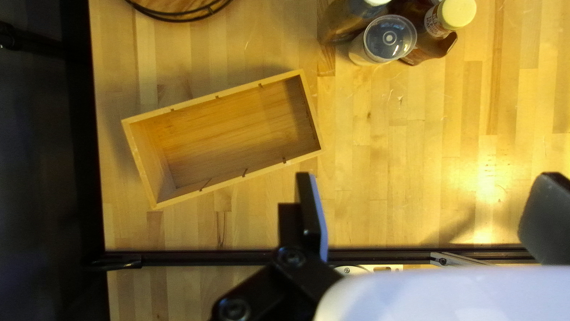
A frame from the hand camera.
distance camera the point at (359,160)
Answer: It's about 61.6 cm away.
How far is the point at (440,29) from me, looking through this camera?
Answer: I'd estimate 42.2 cm.
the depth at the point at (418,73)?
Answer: 60.2 cm.
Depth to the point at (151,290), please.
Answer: Maybe 63.6 cm.
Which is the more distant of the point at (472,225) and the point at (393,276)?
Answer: The point at (472,225), it's more distant.
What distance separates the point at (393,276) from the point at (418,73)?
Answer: 57.6 cm
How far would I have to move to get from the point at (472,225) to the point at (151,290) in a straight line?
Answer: Looks like 54.5 cm.
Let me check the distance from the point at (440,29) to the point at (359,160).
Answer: Straight line: 24.5 cm.
